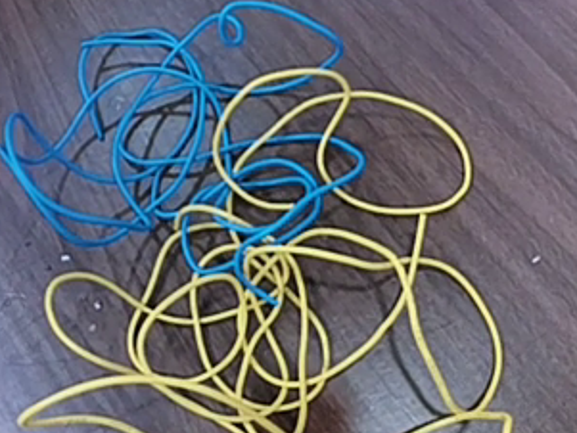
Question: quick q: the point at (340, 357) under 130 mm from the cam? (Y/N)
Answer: N

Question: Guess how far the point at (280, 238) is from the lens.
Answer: 203 mm

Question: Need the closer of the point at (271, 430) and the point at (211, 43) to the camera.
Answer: The point at (271, 430)

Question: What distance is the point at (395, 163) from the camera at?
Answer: 224 mm

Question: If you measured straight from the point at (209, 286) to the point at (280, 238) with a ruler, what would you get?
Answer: 30 mm

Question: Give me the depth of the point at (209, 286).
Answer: 213 mm

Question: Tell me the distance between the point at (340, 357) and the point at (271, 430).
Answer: 32 mm

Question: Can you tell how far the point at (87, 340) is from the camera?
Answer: 211 mm

